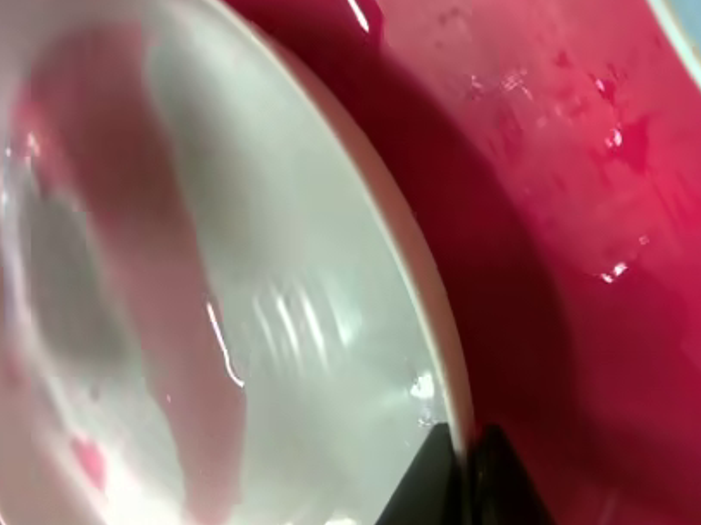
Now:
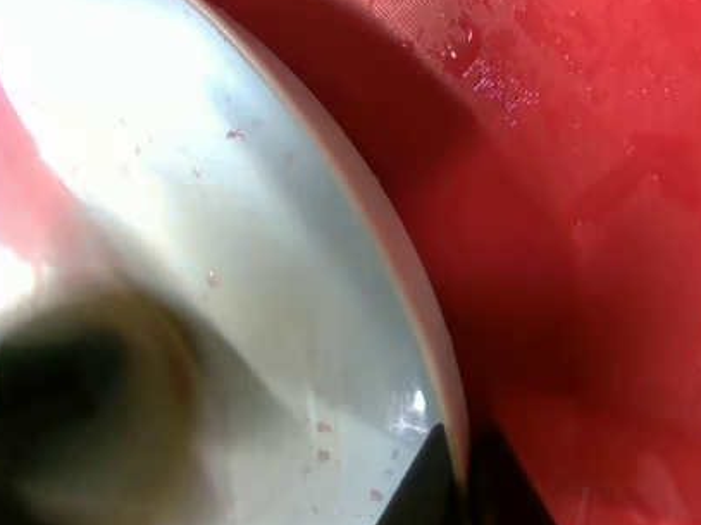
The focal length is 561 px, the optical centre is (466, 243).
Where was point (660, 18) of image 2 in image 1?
out of view
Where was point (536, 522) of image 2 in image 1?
on the gripper
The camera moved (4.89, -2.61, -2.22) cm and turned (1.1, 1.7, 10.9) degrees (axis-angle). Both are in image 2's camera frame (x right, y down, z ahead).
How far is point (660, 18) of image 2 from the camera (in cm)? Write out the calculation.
Same point in image 1: out of view, so can't triangulate
Depth by eye ≈ 6.8 cm
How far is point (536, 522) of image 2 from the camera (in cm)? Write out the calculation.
Same point in image 1: it moves with the camera, so can't triangulate
Depth by eye ≈ 6.1 cm
